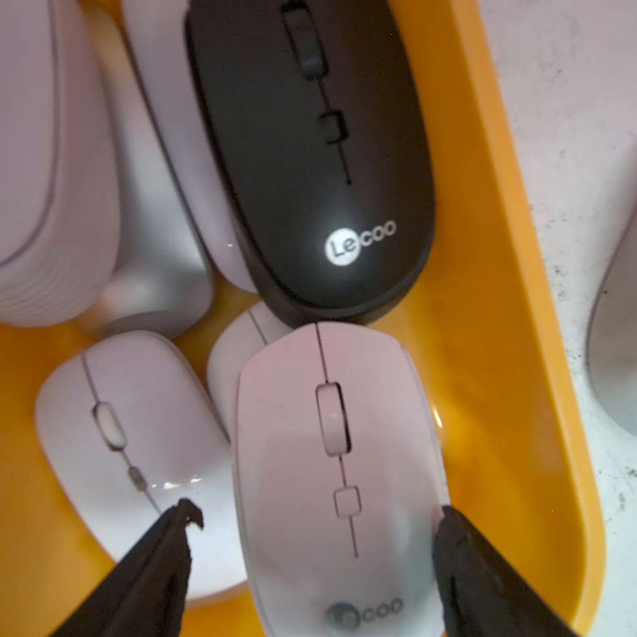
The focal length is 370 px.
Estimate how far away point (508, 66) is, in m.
0.13
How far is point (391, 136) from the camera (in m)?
0.09
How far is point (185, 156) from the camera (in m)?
0.11
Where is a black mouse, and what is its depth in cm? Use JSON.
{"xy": [300, 69], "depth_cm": 8.8}
